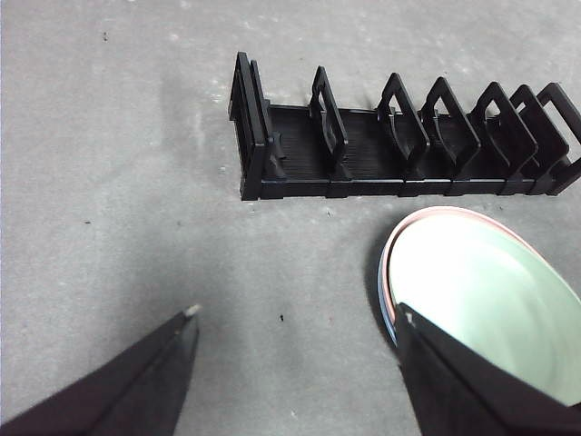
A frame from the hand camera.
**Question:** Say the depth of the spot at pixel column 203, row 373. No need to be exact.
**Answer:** 12 inches

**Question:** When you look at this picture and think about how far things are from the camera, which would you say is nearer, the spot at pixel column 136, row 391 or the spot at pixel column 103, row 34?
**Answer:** the spot at pixel column 136, row 391

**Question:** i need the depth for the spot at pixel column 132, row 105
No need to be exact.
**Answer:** 17 inches

